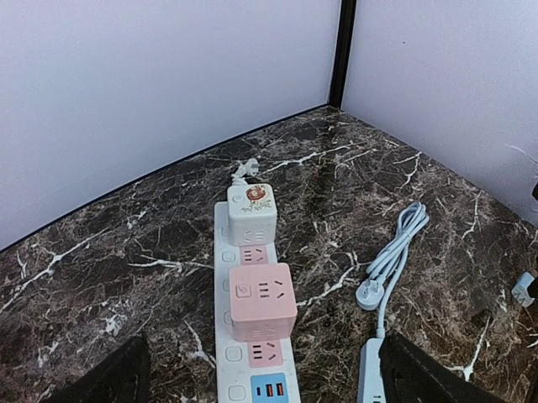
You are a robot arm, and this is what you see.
1. For a student exercise: find the displacement, in the gripper frame, from the fingertips to the white power strip @ [236, 384].
Estimate: 2.7 centimetres to the left, 17.0 centimetres down and 8.6 centimetres forward.
2. Is the plug @ [371, 291] inside 20 centimetres of the manipulator's finger tips?
no
